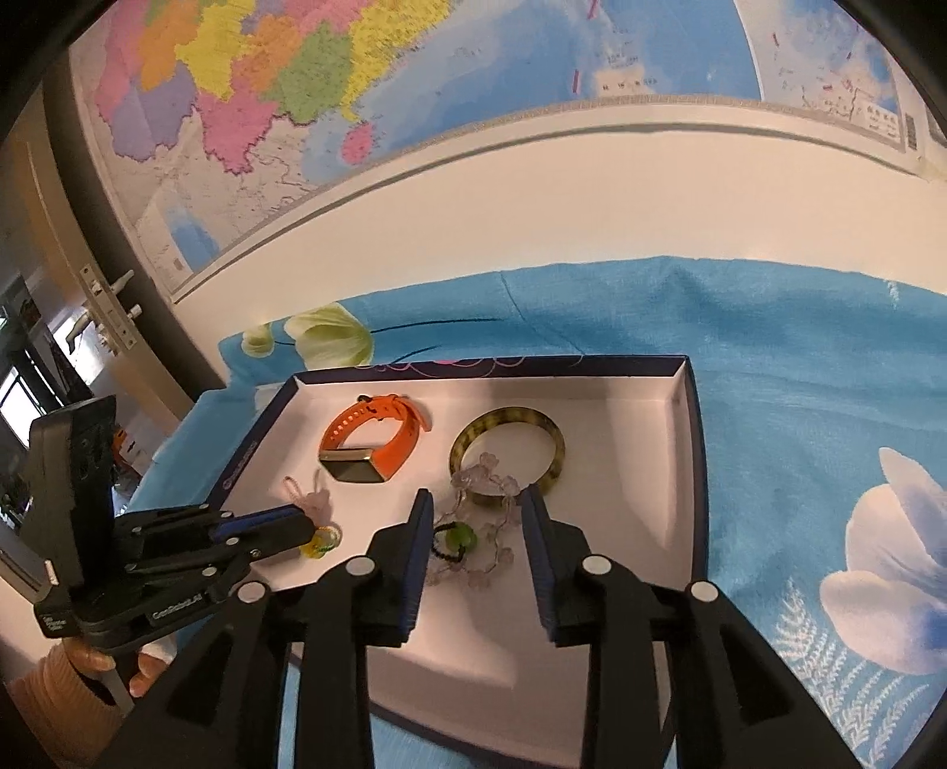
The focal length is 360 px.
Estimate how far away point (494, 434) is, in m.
0.21
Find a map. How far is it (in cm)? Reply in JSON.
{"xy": [271, 137], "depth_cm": 20.9}
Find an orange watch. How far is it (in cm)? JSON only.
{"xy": [350, 465], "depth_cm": 20.1}
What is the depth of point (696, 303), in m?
0.20
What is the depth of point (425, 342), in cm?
29.8
